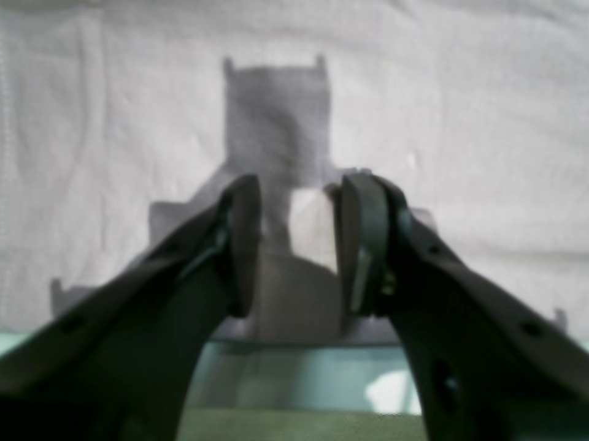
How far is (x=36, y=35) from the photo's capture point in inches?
5.48

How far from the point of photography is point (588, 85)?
0.127 meters

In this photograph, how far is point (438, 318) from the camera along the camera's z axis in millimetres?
73

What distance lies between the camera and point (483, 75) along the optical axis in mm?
131

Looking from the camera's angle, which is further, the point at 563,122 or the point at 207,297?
the point at 563,122

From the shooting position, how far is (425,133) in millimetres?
128

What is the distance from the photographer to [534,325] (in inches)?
2.28

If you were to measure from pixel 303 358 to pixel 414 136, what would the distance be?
0.321ft

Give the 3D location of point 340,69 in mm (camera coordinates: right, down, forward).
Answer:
(19, -61, 134)

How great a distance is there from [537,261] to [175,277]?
0.128 meters

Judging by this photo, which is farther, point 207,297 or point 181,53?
point 181,53

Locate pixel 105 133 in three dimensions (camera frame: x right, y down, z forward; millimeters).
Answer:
(-77, -36, 140)

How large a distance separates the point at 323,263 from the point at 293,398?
5.9 centimetres

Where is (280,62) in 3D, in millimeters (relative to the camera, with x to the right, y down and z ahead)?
(-5, -63, 134)

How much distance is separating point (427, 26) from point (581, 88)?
0.220 ft

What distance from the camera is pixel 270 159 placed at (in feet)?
0.424

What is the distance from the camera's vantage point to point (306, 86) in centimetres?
13.3

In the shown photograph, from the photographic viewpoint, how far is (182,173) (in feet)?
0.445

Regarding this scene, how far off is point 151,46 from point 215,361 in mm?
131

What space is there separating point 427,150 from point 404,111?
2.0 centimetres
